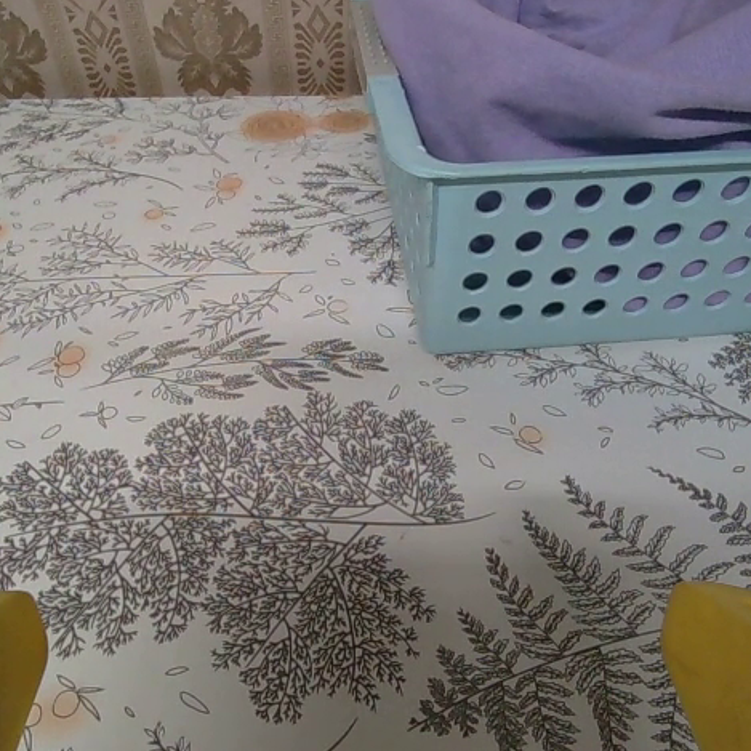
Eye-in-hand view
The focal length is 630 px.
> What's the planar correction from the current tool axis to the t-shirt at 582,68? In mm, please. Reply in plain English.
To line the gripper up with the t-shirt at 582,68 in its own frame, it should move 61 mm to the right and 77 mm up.
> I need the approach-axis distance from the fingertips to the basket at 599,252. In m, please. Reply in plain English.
The forward distance from the fingertips along the gripper's axis to the basket at 599,252 is 0.128 m.
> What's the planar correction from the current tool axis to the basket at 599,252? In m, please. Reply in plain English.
To line the gripper up with the basket at 599,252 in its own frame, it should move 0.081 m to the right and 0.024 m up.
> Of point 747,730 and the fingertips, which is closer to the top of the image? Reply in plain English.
The fingertips are nearer the top of the image than point 747,730.
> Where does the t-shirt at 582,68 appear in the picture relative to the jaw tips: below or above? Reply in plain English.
In the picture, the t-shirt at 582,68 is above the jaw tips.
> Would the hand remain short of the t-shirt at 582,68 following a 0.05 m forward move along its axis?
yes
